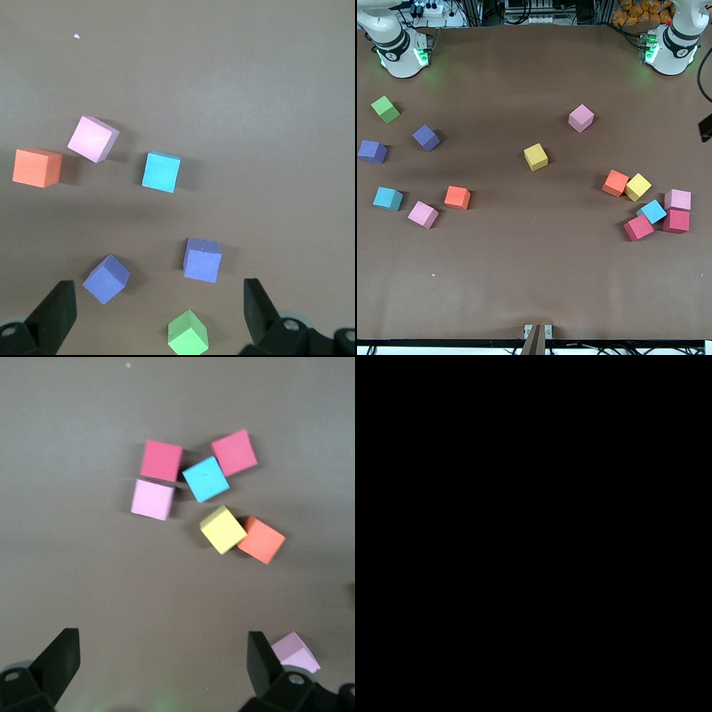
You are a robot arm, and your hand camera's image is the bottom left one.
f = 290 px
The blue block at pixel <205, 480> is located 36.4 cm from the end effector's fingertips.
